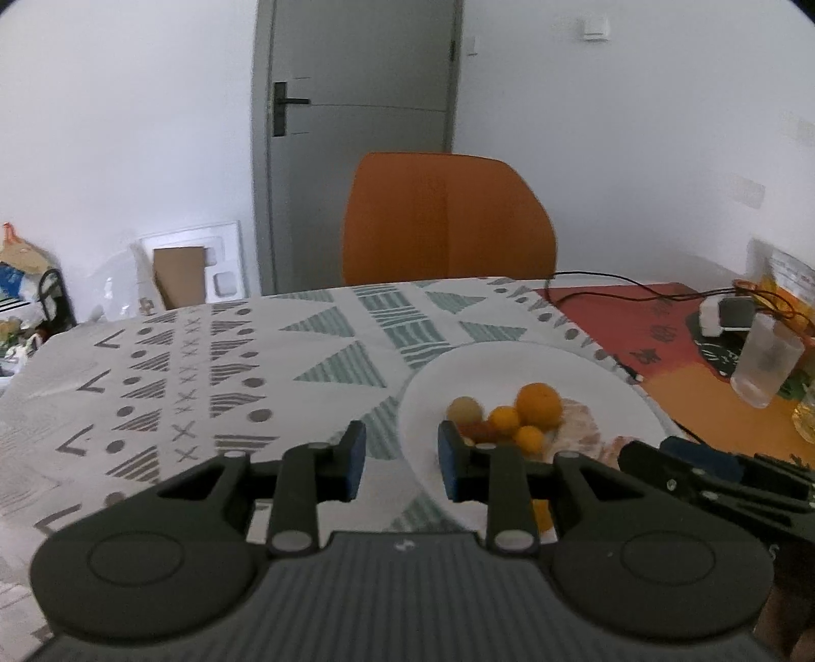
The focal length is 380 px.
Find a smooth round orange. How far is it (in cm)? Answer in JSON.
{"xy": [539, 405], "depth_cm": 27.0}
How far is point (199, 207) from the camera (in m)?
1.358
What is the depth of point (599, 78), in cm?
76.7
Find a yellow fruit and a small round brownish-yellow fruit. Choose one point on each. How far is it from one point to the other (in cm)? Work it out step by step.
Yellow fruit: at (530, 440), depth ~ 24.9 cm
Small round brownish-yellow fruit: at (465, 410), depth ~ 27.1 cm
Difference across the image ~ 4.8 cm
Depth difference = 27.1 - 24.9 = 2.2 cm
Straight-line distance = sqrt(difference across the image**2 + depth difference**2) = sqrt(4.8**2 + 2.2**2) = 5.3 cm
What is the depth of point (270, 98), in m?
1.226
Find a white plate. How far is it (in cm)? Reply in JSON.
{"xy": [490, 373], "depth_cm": 31.3}
